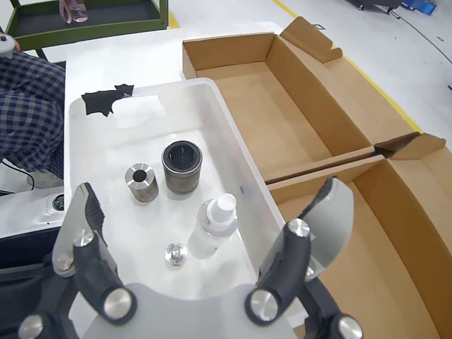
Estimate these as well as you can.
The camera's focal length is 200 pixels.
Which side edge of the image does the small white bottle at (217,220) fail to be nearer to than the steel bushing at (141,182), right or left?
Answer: Left.
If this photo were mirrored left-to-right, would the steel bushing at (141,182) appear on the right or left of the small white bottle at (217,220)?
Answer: Right.
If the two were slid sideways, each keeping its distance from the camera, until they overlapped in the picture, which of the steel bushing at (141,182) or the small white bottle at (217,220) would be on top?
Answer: The small white bottle.
